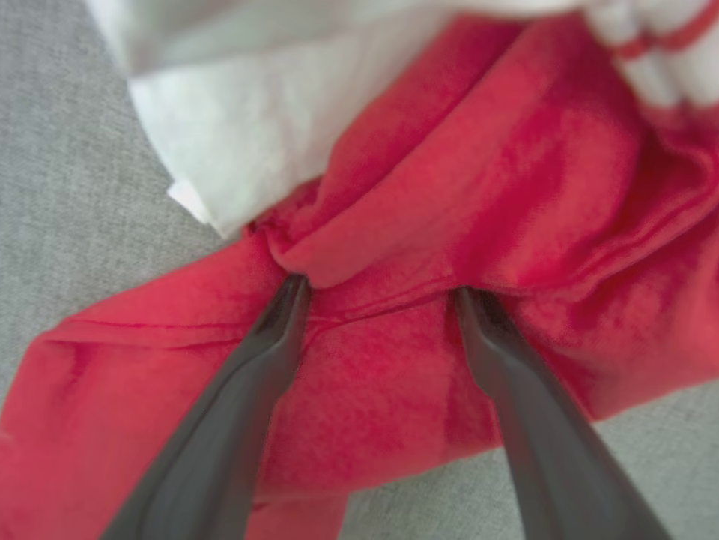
need distance the spot at (529,363) to the spot at (595,267)
1) 3.2 cm 2) 1.8 cm
1) 3.2 cm
For the spot at (696,454) and the spot at (560,271), whose distance to the camera is larger?
1) the spot at (560,271) 2) the spot at (696,454)
2) the spot at (696,454)
Could you work out the distance between the red cloth at (563,188) and the spot at (386,327)?
1) 12.3 cm 2) 26.5 cm 3) 5.7 cm 4) 2.6 cm
3) 5.7 cm
So how far away from us is the red cloth at (563,188) in this picture?
1) 16.1 cm 2) 30.6 cm 3) 8.4 cm 4) 4.4 cm
3) 8.4 cm
How far back from the lens is the spot at (529,363)?
1) 11.8 cm 2) 7.3 cm
2) 7.3 cm
